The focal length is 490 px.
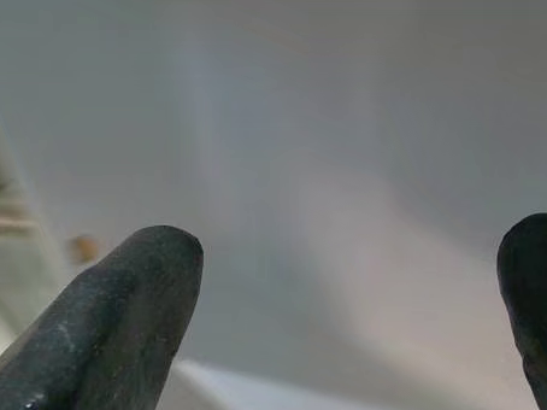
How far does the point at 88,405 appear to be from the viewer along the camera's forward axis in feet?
0.191

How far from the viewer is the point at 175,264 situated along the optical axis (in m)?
0.087

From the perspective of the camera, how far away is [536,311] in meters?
0.079

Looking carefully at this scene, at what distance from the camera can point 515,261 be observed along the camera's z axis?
0.291 ft

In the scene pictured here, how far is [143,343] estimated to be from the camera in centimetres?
7.2

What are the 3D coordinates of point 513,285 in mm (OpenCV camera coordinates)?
(45, 15, 88)

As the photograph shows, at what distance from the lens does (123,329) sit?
0.217ft

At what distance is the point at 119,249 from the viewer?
0.292ft

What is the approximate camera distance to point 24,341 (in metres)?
0.062

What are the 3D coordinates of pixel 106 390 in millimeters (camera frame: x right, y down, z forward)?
(-21, 23, 62)

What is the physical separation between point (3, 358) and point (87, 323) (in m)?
0.011

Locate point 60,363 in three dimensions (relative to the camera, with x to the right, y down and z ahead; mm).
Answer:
(-24, 18, 57)

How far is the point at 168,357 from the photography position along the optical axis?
8.6cm
